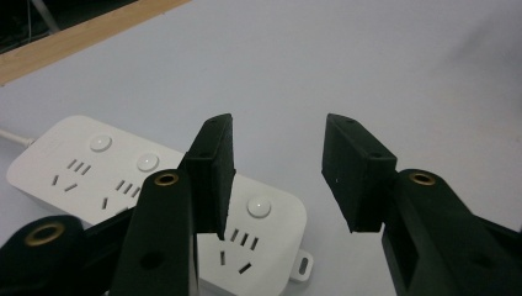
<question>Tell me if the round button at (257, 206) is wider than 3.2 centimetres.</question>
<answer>Nope.</answer>
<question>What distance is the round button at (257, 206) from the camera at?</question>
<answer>170 millimetres.</answer>
